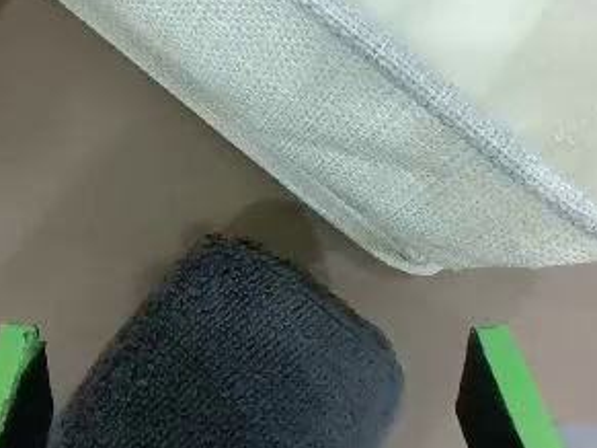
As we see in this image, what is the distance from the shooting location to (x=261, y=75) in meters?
0.17

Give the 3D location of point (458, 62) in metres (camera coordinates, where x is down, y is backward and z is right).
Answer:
(-0.058, -0.265, 0.059)

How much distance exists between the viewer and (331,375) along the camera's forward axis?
0.600ft

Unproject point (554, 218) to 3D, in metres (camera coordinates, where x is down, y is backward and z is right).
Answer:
(0.000, -0.150, 0.053)

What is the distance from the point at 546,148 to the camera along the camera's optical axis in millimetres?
211

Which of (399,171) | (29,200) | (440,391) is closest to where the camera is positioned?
(399,171)

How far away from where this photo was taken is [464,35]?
0.27 metres

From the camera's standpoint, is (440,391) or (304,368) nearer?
(304,368)

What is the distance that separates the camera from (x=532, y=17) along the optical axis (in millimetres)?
272

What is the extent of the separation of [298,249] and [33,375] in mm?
140

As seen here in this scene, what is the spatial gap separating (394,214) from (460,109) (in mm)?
78

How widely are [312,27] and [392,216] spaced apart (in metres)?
0.09

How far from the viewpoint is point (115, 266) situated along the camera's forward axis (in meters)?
0.24

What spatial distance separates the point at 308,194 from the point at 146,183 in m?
0.05

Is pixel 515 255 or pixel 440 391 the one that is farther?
pixel 440 391

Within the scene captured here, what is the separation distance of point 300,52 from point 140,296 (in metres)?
0.12

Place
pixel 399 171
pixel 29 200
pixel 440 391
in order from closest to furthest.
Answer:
1. pixel 399 171
2. pixel 29 200
3. pixel 440 391

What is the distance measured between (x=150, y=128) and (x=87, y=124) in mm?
21

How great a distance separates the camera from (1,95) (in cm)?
23.1

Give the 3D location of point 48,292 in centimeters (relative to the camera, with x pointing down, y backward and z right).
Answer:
(2.4, -23.5, -8.2)

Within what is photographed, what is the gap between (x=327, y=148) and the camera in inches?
7.57

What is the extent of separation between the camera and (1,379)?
0.371ft
